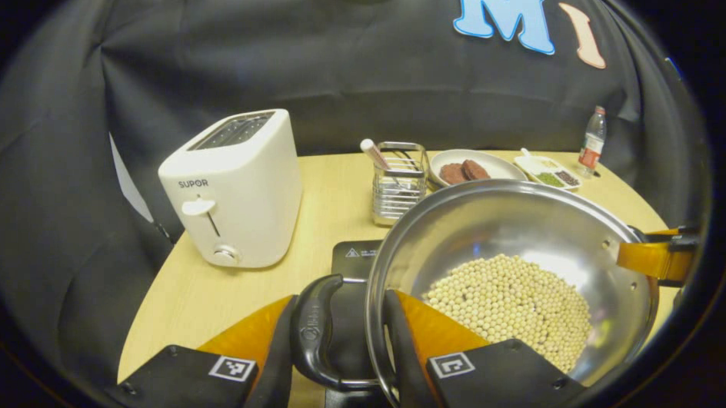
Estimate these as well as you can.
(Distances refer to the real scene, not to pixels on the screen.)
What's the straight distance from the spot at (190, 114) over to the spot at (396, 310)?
Somewhere around 25.6 inches.
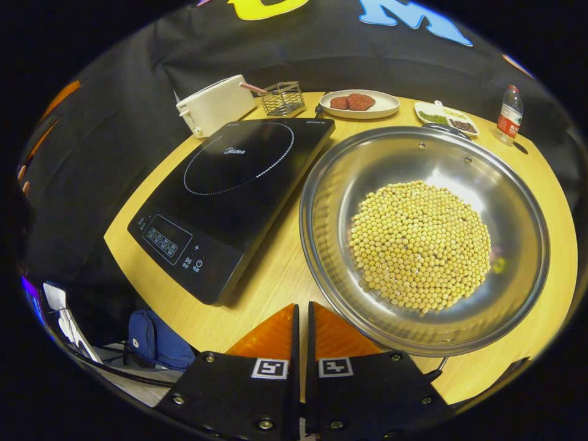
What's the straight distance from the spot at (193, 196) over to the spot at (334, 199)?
Somewhere around 7.3 inches.
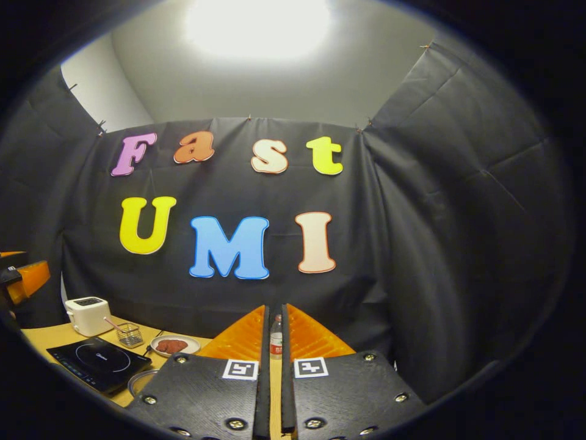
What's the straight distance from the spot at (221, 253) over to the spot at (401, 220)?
Somewhere around 32.1 inches.
